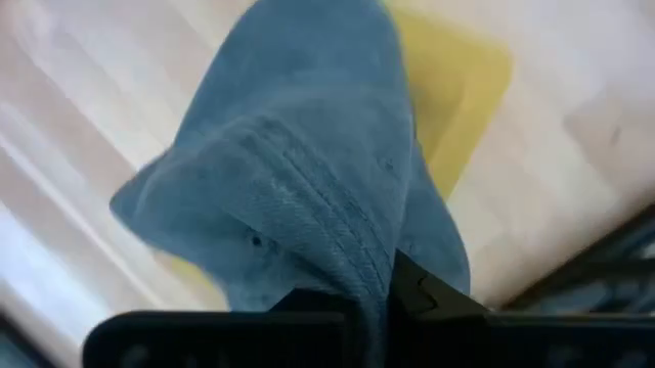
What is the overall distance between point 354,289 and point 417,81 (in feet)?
0.864

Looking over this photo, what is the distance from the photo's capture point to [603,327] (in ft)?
0.113

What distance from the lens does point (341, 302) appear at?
6.1 centimetres

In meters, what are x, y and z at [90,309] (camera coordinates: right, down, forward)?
(-0.268, 0.136, 0.365)

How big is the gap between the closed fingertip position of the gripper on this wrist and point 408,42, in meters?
0.238

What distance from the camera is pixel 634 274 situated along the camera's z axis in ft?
0.886

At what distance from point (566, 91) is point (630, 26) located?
6.7cm

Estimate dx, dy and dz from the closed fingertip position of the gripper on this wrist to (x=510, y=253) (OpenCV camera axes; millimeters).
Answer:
(156, 42, 195)

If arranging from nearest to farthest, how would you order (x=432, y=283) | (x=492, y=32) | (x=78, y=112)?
(x=432, y=283)
(x=492, y=32)
(x=78, y=112)

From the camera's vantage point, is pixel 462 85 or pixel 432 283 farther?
pixel 462 85

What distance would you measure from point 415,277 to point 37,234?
443mm

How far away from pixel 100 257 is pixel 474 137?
399 millimetres

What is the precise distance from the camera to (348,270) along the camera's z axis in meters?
0.069

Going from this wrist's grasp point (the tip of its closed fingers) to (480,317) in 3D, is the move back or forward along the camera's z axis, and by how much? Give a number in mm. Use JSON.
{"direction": "back", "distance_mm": 72}

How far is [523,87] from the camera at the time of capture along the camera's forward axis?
0.935 ft

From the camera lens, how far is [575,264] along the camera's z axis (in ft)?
0.955

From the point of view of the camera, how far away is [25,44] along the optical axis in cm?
32.3

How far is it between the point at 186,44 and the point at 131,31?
0.056 metres

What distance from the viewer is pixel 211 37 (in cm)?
30.5

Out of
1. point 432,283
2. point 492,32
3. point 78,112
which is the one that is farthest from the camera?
point 78,112

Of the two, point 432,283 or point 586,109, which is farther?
point 586,109

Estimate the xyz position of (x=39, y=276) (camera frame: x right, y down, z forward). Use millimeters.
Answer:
(-324, 99, 364)

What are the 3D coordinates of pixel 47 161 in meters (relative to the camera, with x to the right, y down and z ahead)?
(-0.295, -0.027, 0.341)

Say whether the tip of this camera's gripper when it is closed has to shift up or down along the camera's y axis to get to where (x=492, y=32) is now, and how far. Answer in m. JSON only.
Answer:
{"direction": "up", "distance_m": 0.152}

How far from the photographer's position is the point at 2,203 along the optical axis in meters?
0.354

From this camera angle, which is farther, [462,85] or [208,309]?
[208,309]

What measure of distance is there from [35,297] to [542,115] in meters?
0.557
